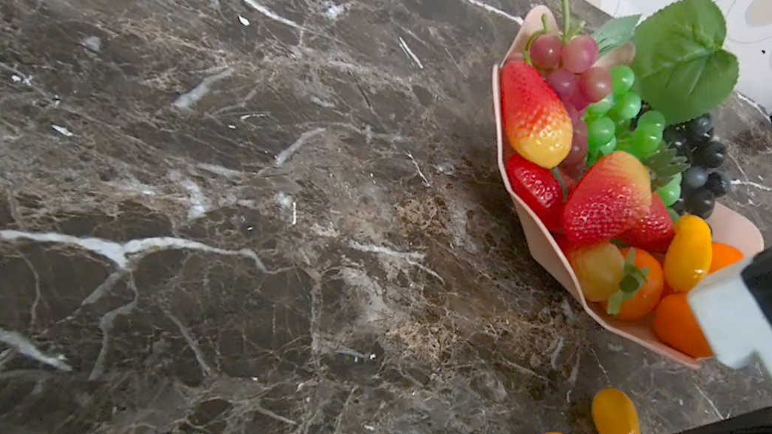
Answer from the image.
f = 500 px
Would cropping away the left half of this picture keep the strawberry at (532, 111) in view?

yes

If something struck the fruit bowl at (736, 230) on its left as seen in the photo, would the fruit bowl at (736, 230) move toward the middle or the edge of the frame?

the edge

